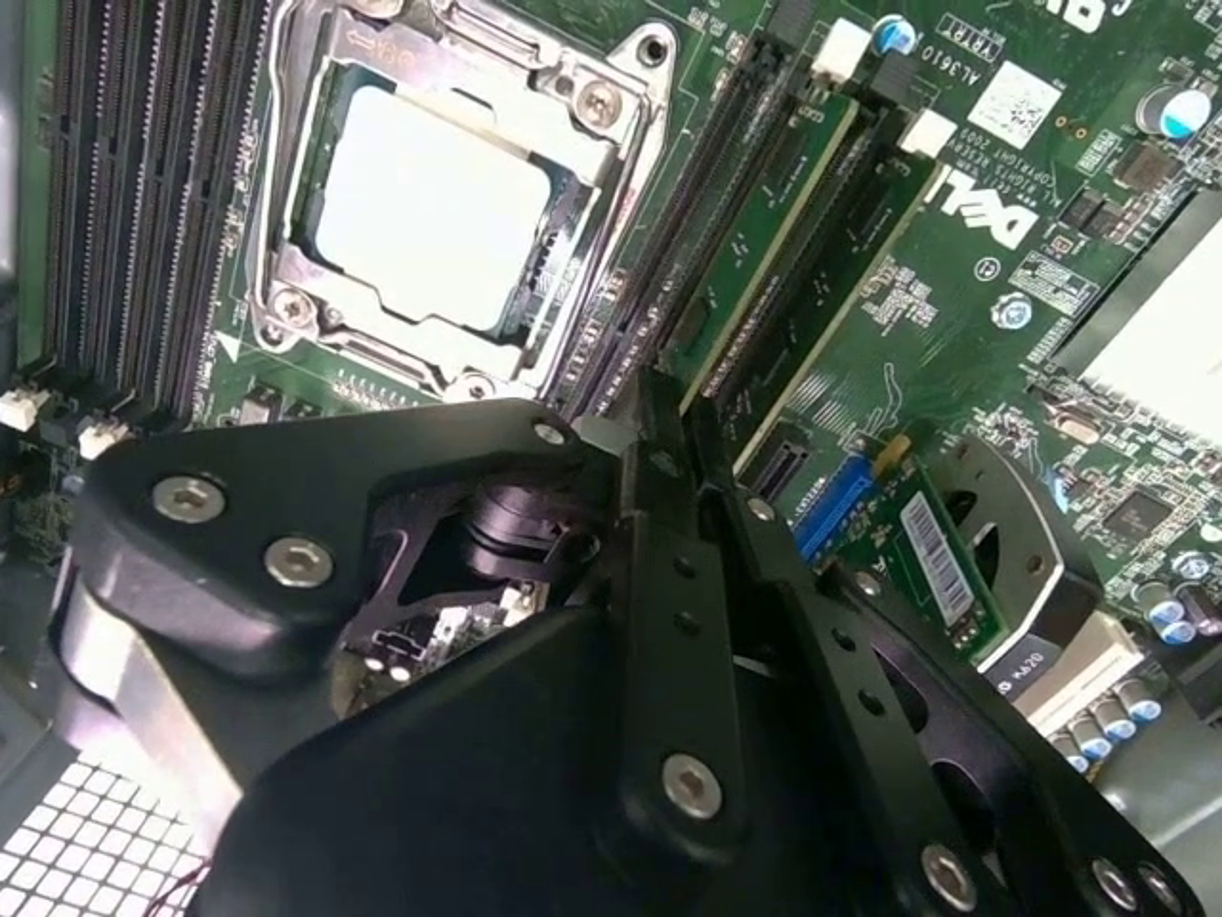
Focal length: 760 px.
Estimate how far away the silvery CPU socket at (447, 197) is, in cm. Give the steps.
Real size ≈ 7.4 cm
Opposite edges: (281, 177), (628, 220)
Size in pixels = sqrt((628 - 281)^2 + (220 - 177)^2) = 350 px
Depth = focal length * real size / size in pixels = 760 * 7.4 / 350 = 16.1 cm
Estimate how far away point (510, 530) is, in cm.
11.1
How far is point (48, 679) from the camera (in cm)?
7.7
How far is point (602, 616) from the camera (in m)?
0.088
